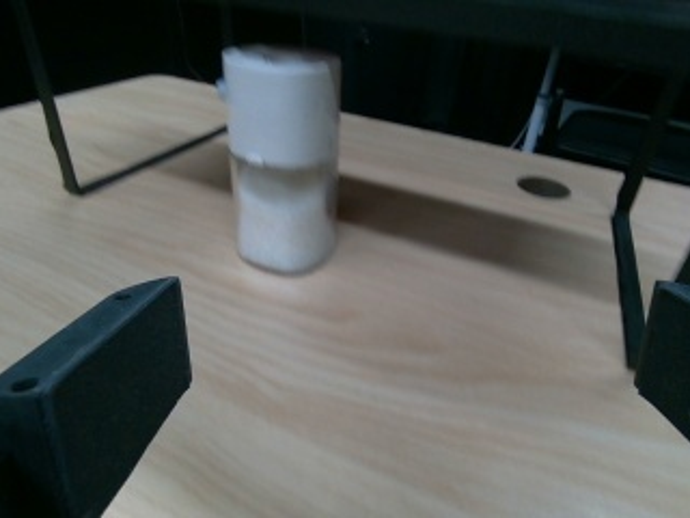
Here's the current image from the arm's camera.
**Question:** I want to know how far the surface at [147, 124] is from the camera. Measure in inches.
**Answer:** Approx. 17.5in

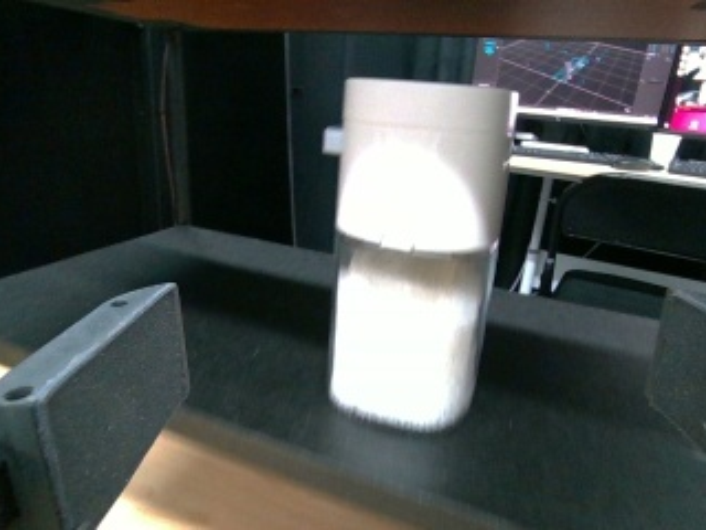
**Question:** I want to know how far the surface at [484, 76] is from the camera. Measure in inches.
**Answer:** Approx. 69.3in

